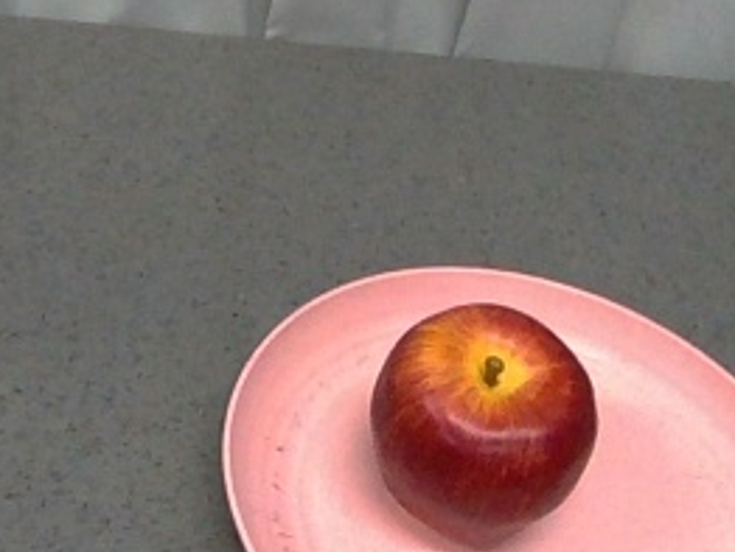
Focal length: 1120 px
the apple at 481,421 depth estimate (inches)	16
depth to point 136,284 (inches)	21
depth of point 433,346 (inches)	17
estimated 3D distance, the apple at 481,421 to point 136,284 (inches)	8
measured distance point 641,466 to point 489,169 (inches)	9
